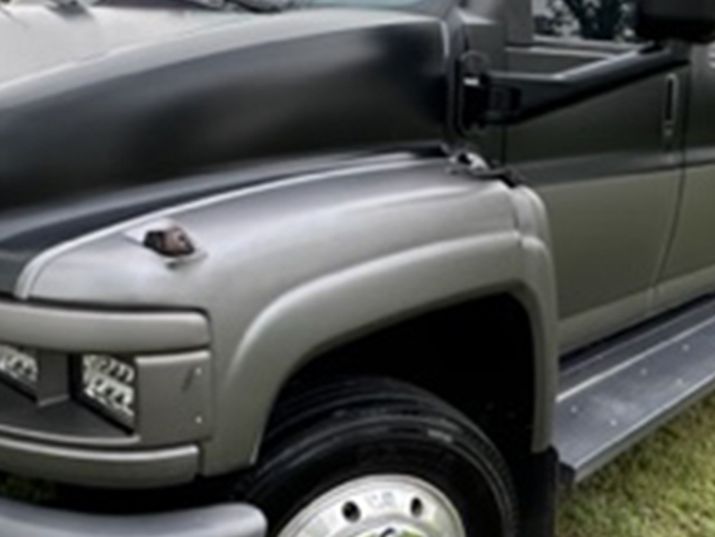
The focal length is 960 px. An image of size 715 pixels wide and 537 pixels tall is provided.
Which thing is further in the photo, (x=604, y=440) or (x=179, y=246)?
(x=604, y=440)

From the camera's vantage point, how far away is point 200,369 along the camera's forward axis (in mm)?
1597

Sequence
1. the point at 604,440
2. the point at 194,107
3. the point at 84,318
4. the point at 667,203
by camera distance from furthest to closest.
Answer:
the point at 667,203 > the point at 604,440 > the point at 194,107 > the point at 84,318

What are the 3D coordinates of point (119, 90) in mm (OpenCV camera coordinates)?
(-436, -325, 1756)

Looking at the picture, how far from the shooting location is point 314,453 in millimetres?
1847

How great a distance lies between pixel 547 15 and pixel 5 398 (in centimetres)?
173

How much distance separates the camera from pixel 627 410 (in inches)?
112

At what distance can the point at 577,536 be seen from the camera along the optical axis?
119 inches

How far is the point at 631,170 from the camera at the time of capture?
2937 millimetres

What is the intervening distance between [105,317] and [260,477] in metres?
0.45

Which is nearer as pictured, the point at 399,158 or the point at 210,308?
the point at 210,308

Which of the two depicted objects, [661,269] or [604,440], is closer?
[604,440]

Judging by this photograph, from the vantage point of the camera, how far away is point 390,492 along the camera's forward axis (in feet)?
6.64

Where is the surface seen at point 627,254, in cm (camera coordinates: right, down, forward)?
(85, -5, 302)

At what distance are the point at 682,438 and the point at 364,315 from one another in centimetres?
246

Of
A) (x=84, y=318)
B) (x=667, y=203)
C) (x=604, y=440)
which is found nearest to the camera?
(x=84, y=318)

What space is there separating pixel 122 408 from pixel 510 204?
998 millimetres

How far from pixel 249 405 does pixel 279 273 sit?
0.24m

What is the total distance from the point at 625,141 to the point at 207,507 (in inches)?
70.4

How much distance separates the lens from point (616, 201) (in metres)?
2.88

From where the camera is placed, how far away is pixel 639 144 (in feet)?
9.74

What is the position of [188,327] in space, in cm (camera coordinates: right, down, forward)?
(-28, 10, 158)

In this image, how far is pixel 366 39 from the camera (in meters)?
2.10
